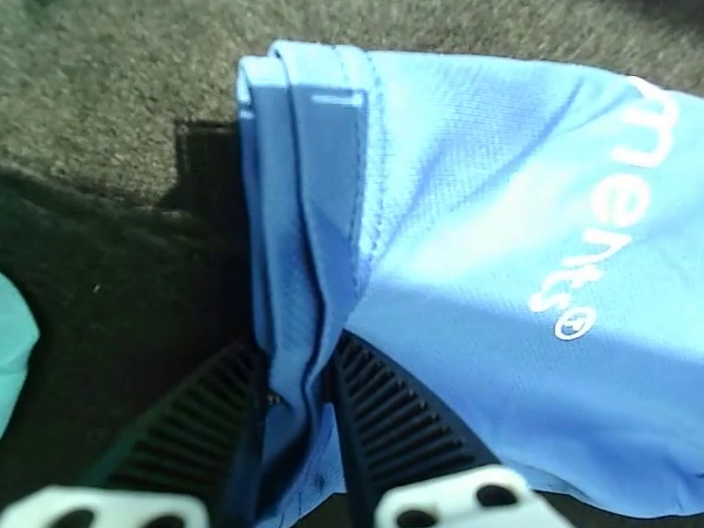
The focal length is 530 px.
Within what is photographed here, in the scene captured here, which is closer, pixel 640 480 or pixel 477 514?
pixel 477 514

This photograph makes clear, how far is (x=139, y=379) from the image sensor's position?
0.552ft

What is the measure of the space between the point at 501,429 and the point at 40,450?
15.0 centimetres

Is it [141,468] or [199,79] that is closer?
[141,468]

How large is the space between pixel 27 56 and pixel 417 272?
0.106 metres

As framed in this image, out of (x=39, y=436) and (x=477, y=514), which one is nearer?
(x=477, y=514)

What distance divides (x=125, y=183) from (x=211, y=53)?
1.61 inches

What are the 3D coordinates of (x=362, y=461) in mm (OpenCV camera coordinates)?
(2, 33, 89)

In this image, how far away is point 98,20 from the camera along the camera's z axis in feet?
0.409

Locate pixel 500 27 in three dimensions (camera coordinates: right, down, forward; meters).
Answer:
(0.036, -0.058, 0.130)

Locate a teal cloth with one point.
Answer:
[2, 351]

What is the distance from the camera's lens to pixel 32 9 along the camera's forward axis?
12.3 centimetres

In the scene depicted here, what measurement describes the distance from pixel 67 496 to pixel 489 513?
0.058 meters

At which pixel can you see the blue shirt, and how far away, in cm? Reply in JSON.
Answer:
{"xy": [512, 281], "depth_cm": 13.2}

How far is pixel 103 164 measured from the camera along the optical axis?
0.139m

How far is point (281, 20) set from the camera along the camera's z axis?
0.127m

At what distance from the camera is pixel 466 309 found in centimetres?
13.1

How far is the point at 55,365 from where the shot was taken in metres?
0.164

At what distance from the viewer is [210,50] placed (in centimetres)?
12.9
